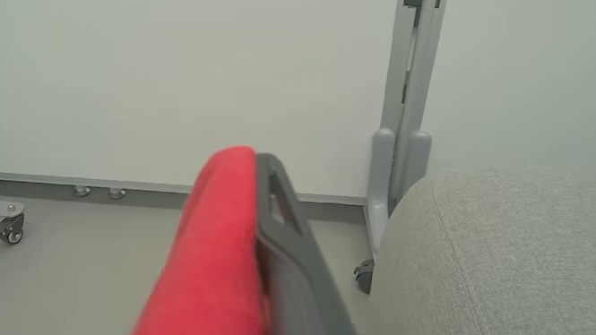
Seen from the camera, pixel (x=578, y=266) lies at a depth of 37.4 centimeters.
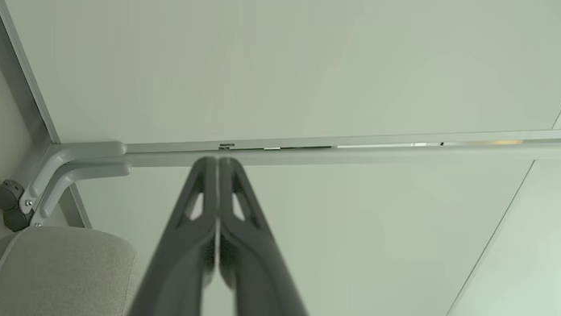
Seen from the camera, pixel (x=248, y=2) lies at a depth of 72.3 centimeters.
